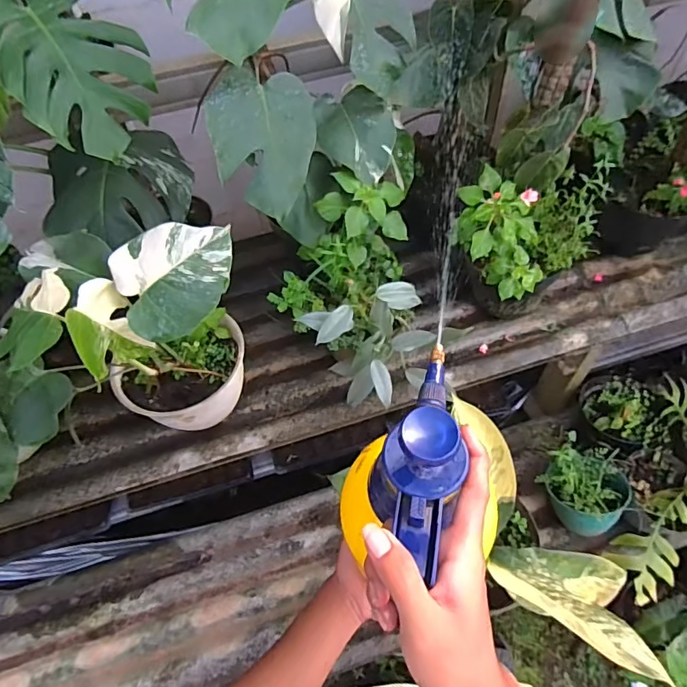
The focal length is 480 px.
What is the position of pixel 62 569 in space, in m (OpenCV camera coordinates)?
(-0.668, 0.538, 1.147)

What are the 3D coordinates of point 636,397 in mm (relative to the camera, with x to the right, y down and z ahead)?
(597, 111, 982)

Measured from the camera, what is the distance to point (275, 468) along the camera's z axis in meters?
1.115

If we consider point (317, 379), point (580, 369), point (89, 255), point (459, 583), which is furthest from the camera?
point (580, 369)

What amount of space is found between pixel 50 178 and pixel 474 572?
840 millimetres

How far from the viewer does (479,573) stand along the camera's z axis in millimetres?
273

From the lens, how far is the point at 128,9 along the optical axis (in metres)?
1.040

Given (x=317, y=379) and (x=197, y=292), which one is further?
(x=317, y=379)

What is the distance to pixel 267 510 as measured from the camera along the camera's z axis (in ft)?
3.515

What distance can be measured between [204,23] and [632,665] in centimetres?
88.8

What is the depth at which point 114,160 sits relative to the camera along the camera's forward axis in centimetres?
70.2

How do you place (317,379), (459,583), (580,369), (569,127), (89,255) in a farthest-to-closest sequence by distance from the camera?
(580,369)
(317,379)
(569,127)
(89,255)
(459,583)

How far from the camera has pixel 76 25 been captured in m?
0.643

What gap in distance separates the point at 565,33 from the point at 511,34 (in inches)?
2.88

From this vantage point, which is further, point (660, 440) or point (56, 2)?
point (660, 440)

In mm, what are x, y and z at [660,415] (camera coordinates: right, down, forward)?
(637, 145, 969)

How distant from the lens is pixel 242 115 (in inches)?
24.83

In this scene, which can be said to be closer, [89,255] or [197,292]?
[197,292]

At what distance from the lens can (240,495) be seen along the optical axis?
5.102ft

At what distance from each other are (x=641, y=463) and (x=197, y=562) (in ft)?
3.150

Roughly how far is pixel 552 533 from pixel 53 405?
3.144 feet

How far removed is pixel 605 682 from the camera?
121.1 cm

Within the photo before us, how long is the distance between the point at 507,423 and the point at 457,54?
84.7 cm
